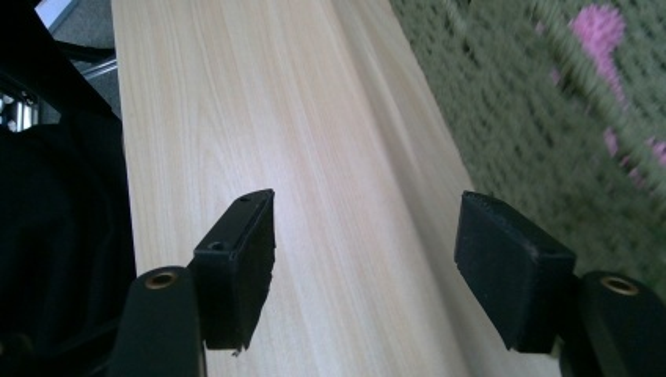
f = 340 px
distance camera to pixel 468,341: 18.5 centimeters
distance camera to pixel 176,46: 29.7 centimeters
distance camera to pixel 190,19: 30.4 centimeters
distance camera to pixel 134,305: 6.0 centimeters
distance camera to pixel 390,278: 20.3 centimeters
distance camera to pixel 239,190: 24.1 centimeters
